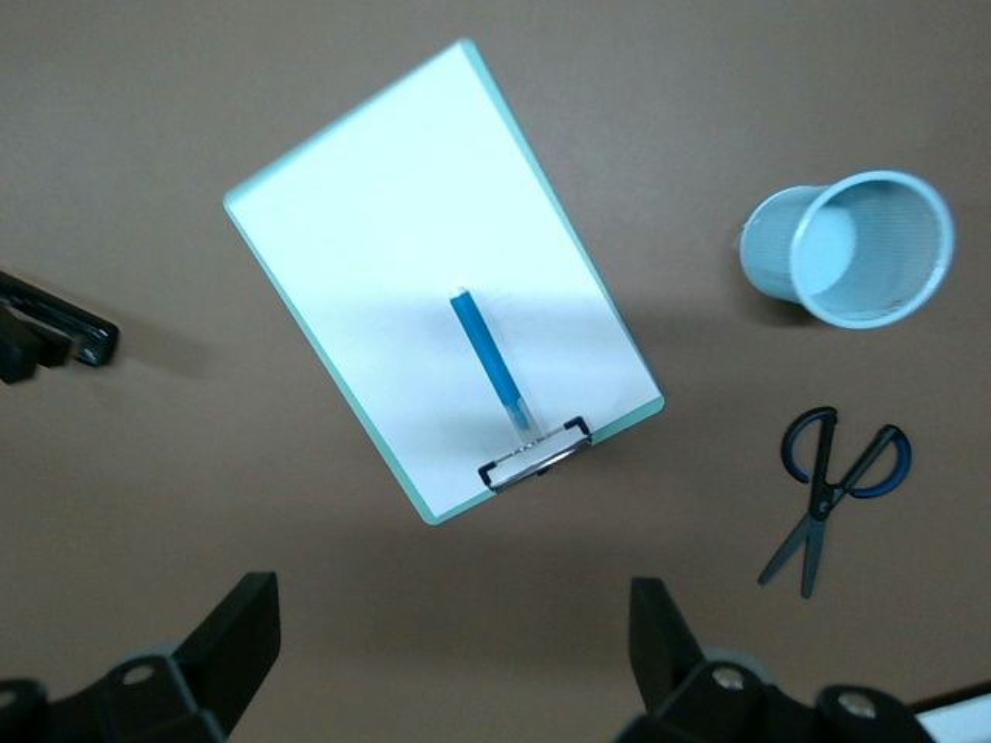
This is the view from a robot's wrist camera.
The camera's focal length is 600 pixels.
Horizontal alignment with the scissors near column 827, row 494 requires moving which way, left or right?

right

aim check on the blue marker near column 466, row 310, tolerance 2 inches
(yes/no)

no

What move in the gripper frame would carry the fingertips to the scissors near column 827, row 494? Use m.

right: 0.274 / down: 0.071 / forward: 0.299

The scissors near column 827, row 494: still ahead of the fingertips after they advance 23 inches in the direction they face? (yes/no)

no

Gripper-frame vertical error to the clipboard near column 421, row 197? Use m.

up: 0.158

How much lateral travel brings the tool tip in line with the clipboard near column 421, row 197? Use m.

left: 0.044

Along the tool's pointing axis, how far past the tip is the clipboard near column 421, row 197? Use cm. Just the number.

30.4

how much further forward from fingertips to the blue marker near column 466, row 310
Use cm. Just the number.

29.8

